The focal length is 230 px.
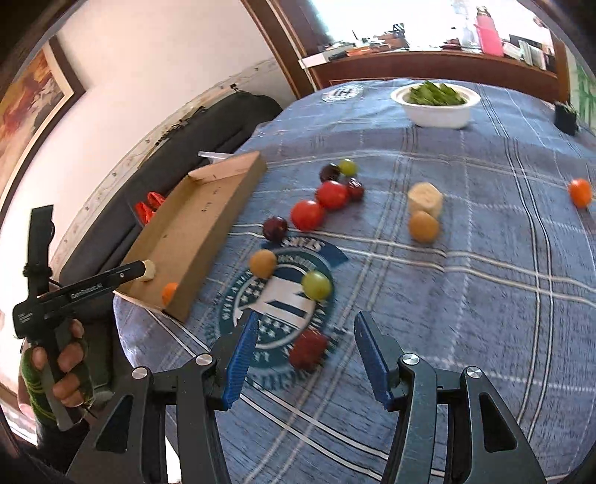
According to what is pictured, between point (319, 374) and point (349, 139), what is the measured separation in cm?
33.2

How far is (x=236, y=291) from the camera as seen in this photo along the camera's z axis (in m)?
0.233

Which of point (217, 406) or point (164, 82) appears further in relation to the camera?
point (164, 82)

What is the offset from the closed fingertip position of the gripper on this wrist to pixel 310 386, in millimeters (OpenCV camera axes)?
(4, 57, 17)

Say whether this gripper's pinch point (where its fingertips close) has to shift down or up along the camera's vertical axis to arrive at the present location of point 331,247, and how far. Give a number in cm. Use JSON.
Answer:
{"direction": "up", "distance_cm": 4.5}

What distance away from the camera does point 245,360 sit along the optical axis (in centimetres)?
9.0

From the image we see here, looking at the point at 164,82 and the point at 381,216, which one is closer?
the point at 381,216

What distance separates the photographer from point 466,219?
0.566 ft

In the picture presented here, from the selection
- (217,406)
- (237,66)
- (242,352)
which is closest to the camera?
(217,406)

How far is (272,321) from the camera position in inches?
7.67

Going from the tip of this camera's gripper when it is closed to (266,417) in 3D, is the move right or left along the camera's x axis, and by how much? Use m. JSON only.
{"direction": "left", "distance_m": 0.030}

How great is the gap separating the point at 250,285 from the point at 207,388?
0.170 metres

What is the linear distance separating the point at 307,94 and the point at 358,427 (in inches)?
66.24

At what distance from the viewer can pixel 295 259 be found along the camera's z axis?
0.752ft

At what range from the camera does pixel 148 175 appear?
0.988 metres

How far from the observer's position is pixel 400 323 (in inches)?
5.89

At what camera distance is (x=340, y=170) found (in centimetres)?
27.1

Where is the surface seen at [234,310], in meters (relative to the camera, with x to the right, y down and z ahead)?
(-0.070, 0.054, 0.218)

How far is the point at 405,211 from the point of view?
0.210 m

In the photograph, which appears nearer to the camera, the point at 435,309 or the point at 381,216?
the point at 435,309

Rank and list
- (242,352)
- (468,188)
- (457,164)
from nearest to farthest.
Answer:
(242,352), (468,188), (457,164)

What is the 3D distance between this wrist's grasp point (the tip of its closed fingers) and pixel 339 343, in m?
0.048

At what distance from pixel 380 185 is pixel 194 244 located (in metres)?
0.270

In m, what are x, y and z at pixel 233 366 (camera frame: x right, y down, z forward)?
(-0.026, 0.041, 0.075)

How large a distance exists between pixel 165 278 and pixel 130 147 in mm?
1327

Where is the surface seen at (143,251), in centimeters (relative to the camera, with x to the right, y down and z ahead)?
(-30.3, -0.9, 35.5)

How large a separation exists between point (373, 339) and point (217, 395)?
0.065 metres
